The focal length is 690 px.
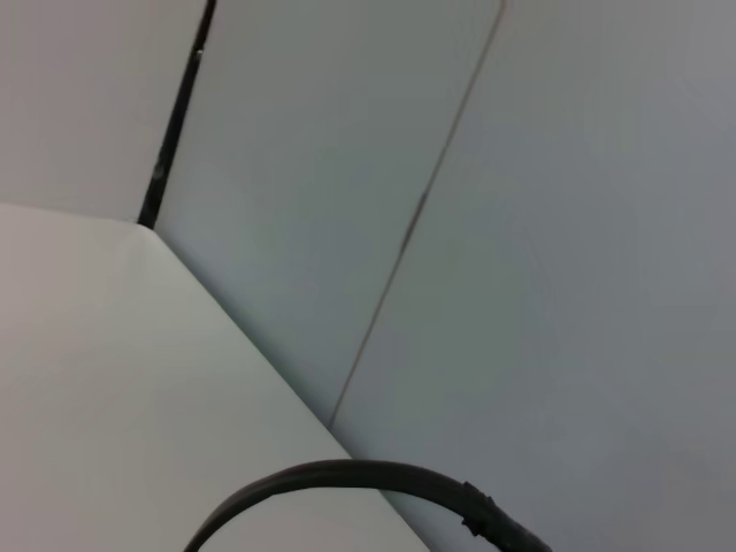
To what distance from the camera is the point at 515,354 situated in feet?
1.456

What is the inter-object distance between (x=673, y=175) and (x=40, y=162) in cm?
61.8

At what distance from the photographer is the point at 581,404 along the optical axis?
408mm

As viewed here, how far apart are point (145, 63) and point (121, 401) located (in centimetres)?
40.3

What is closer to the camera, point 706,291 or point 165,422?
point 706,291

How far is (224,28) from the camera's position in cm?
74.8

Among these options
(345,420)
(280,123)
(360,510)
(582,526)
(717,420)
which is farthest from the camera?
(280,123)

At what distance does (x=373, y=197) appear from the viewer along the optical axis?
55.3 centimetres

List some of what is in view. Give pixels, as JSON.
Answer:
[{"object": "thin black curved cable", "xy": [346, 476]}]

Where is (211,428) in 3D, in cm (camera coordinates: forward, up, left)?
(49.6, -10.7, 11.7)

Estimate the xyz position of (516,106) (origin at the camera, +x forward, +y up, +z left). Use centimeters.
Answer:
(45.7, 11.2, -9.2)

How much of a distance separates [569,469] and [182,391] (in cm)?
28.5

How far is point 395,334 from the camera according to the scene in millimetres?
525

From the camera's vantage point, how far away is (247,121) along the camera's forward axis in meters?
0.703

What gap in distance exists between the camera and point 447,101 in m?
0.501

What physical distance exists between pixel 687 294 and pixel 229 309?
1.502 feet

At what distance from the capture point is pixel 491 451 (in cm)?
45.2

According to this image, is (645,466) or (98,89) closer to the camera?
(645,466)
